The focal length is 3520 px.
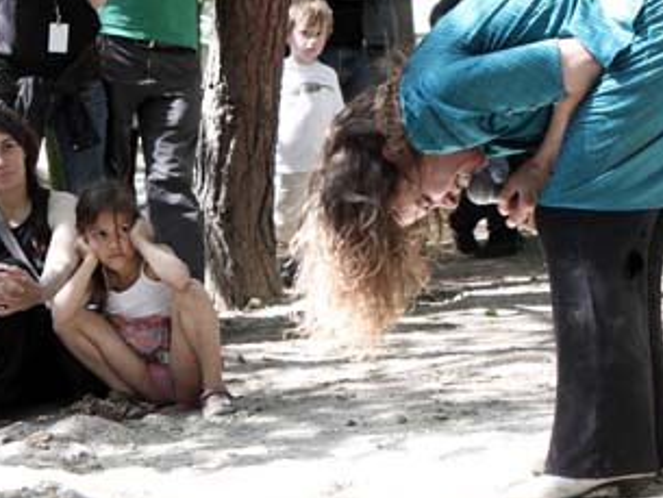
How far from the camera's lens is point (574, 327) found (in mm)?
8377

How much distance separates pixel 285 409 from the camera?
11.2 m

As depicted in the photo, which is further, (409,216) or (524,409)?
(524,409)

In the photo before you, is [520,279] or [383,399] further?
[520,279]

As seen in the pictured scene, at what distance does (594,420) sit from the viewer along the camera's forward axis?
27.6ft

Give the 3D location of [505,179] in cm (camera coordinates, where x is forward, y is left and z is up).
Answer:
(843, -42, 17)

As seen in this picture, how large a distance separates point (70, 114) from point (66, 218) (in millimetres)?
1437

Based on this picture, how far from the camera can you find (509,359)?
12220 millimetres

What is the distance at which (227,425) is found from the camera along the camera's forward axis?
35.5 feet

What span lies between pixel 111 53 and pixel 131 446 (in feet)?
10.3

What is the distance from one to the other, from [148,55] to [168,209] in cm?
61

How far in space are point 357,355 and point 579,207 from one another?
14.6 feet

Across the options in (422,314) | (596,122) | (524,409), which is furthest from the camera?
(422,314)

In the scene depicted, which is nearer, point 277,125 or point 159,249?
point 159,249

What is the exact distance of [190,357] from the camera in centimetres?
1124

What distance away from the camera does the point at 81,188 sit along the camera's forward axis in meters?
12.9

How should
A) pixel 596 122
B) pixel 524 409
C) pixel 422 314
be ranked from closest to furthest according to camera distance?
pixel 596 122 < pixel 524 409 < pixel 422 314

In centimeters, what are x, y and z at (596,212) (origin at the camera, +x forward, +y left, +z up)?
(825, -62, 9)

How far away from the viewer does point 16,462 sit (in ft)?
33.8

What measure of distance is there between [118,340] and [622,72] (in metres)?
3.51

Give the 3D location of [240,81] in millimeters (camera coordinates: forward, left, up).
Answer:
(14650, 380, 698)

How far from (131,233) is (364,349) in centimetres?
131

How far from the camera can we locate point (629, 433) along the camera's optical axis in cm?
843
